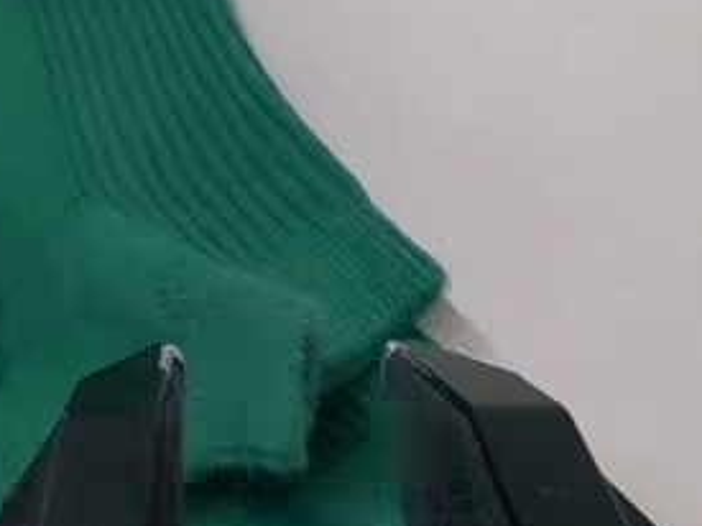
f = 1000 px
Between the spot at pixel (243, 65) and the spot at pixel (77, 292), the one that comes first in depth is the spot at pixel (77, 292).
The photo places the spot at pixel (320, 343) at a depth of 139 mm.
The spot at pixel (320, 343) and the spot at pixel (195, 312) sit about 18 mm from each other.
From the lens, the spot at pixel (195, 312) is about 139 mm away.
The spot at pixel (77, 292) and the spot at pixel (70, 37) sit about 53 mm from each other.
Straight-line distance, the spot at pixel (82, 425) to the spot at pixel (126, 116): 101 mm.
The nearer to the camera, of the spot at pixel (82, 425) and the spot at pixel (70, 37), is the spot at pixel (82, 425).
